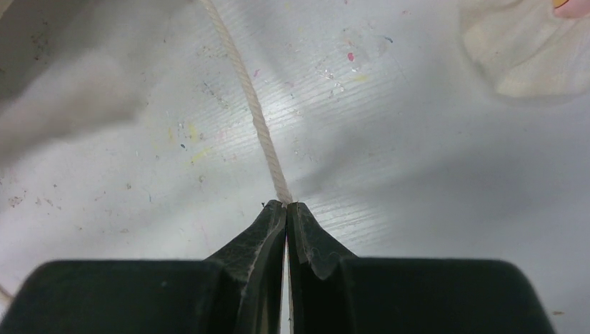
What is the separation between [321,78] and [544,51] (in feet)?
0.398

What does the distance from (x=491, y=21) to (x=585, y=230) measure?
0.444 ft

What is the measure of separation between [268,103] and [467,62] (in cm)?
13.1

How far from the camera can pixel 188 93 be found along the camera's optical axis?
24.6cm

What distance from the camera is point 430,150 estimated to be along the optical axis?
200mm

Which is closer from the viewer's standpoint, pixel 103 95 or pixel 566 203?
pixel 566 203

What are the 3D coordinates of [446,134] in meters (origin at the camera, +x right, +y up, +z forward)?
(0.096, 0.021, 0.196)

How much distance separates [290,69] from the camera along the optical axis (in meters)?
0.219

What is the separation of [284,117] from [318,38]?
5.8 centimetres

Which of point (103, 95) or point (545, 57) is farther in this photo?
point (103, 95)

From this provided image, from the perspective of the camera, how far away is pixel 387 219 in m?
0.215

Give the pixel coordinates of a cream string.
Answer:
(256, 118)

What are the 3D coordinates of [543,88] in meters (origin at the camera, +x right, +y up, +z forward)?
(0.121, 0.039, 0.151)

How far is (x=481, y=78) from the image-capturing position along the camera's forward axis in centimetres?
18.6

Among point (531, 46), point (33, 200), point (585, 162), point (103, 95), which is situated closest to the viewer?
point (531, 46)

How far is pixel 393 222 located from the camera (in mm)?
214

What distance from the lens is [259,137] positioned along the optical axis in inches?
9.03

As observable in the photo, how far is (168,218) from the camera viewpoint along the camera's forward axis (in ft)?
0.887
